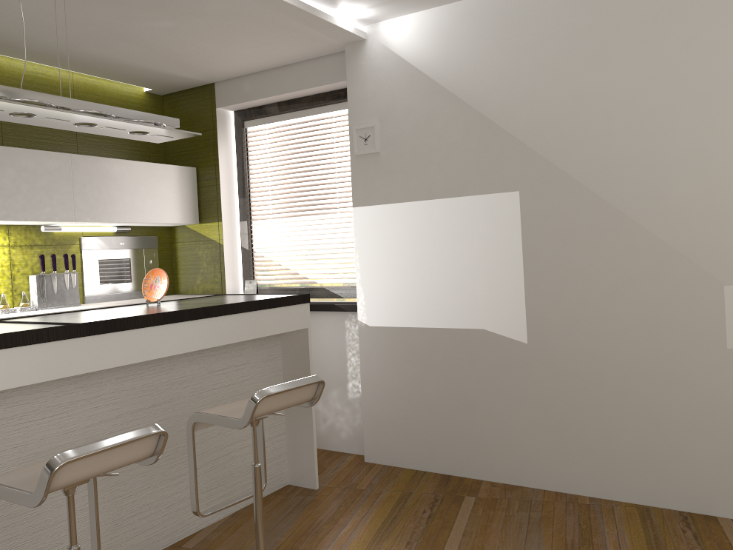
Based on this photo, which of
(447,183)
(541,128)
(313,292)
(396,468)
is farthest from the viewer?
(313,292)

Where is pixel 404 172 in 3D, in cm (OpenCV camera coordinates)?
(23, -62, 397)

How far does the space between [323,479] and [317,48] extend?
2.69 meters

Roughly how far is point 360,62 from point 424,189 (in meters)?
0.92

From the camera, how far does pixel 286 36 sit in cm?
393

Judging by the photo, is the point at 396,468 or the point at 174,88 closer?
the point at 396,468

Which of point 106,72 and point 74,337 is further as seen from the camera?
point 106,72

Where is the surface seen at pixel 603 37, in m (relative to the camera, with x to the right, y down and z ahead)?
(1.20, -1.20, 3.33)

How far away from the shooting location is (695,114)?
313 centimetres

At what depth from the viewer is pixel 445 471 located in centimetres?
394

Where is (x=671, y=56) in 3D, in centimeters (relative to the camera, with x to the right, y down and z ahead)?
(147, -105, 317)

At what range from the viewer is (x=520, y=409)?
3.67 meters

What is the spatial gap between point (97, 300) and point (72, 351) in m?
2.28

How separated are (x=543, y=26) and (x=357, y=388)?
2.47 metres

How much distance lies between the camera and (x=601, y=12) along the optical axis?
3328 millimetres

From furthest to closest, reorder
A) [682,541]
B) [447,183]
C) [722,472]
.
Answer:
[447,183] > [722,472] > [682,541]

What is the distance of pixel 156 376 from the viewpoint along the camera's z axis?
3.08m

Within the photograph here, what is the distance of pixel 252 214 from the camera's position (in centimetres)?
504

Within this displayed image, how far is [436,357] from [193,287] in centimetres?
219

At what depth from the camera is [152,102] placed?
511 centimetres

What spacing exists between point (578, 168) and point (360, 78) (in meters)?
1.49

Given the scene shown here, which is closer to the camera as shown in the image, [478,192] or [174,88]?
[478,192]

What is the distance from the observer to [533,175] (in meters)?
3.56
